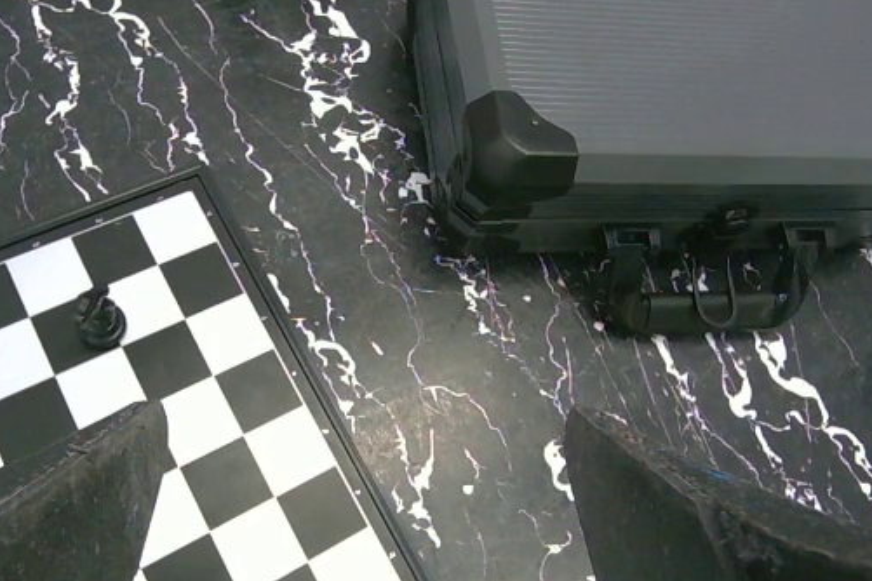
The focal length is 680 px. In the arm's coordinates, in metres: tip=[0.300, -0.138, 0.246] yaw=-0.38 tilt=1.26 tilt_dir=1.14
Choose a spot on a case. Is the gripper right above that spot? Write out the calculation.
Case: at (700, 72)
Going straight down, the gripper lands at: (299, 527)
Error right in the image: about 0.208 m
Error up in the image: about 0.244 m
Image right, in the arm's axes = (cos(yaw), sin(yaw)) = (cos(-0.38), sin(-0.38)) = (0.929, -0.371)
Image up, in the arm's axes = (-sin(yaw), cos(yaw)) = (0.371, 0.929)
Move = error right * image right + error up * image up = 0.208 * (0.929, -0.371) + 0.244 * (0.371, 0.929) = (0.284, 0.150) m
New position = tip + move = (0.300, -0.138) + (0.284, 0.150) = (0.584, 0.012) m
Distance to move = sqrt(0.284^2 + 0.150^2) = 0.321 m
Lined up (within 0.02 m)? 0.321 >= 0.02, so no
